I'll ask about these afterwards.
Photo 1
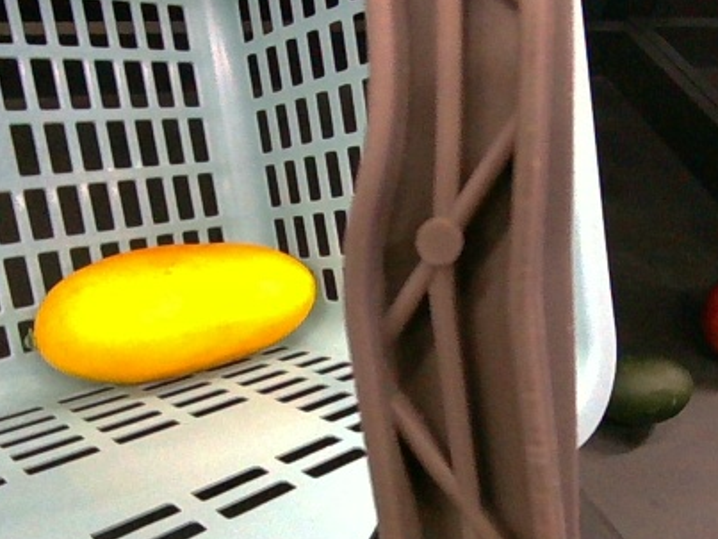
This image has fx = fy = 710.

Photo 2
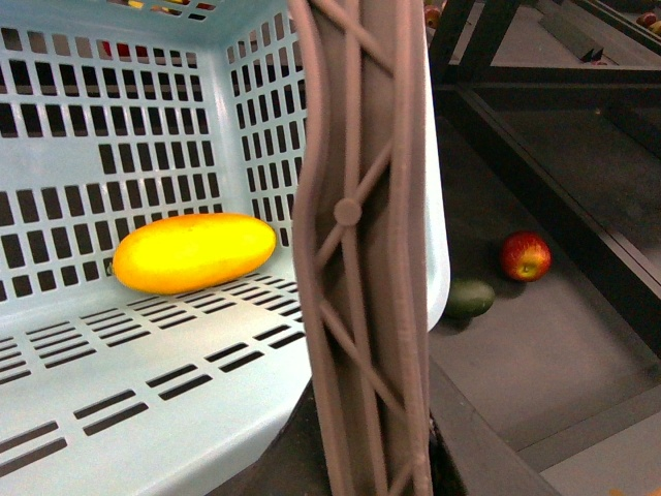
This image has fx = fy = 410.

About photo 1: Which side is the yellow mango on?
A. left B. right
A

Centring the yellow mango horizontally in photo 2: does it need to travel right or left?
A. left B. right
B

